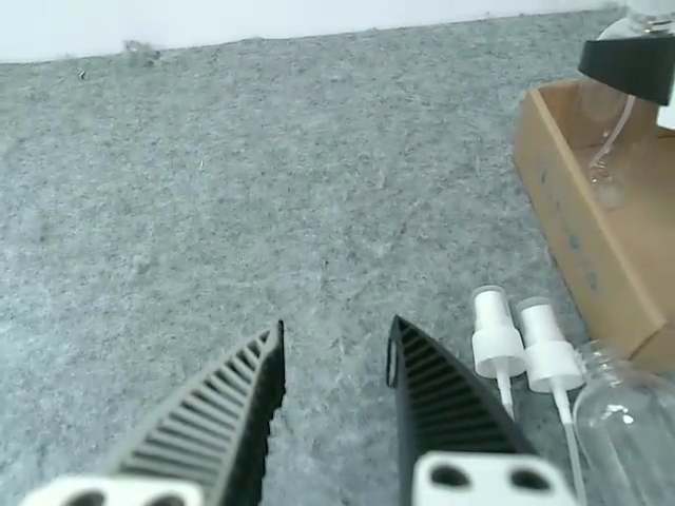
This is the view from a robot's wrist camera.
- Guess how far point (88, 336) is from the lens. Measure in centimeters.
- approximately 25.4 centimeters
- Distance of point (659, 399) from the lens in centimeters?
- approximately 19.7 centimeters
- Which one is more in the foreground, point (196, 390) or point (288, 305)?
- point (196, 390)
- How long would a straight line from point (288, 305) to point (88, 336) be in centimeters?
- approximately 10.8 centimeters
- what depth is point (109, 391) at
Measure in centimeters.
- approximately 23.6 centimeters
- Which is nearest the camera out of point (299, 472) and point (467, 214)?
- point (299, 472)
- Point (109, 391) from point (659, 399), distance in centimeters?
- approximately 25.0 centimeters
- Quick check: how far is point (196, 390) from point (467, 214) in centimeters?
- approximately 20.3 centimeters
